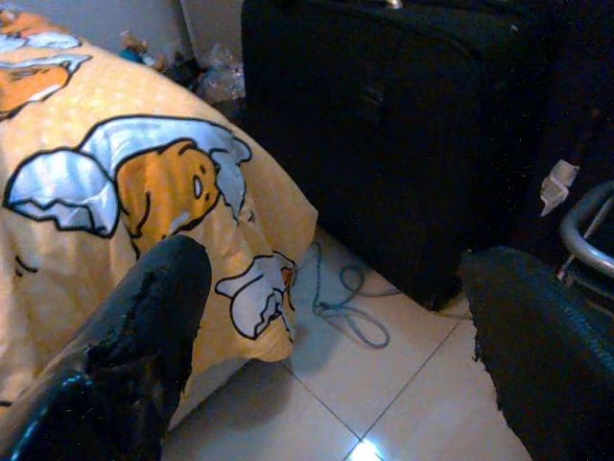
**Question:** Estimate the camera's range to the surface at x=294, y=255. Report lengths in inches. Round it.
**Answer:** I'd estimate 30 inches.

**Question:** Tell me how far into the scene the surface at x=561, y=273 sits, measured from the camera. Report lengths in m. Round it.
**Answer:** 0.51 metres or so.

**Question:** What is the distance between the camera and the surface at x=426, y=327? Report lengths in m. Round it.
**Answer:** The camera is 0.85 metres from the surface at x=426, y=327.

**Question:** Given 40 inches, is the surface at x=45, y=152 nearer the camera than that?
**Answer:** Yes.

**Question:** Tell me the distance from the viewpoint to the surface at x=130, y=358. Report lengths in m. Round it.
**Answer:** It's roughly 0.06 metres from the lens.

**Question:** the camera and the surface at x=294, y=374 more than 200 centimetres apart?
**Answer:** No.

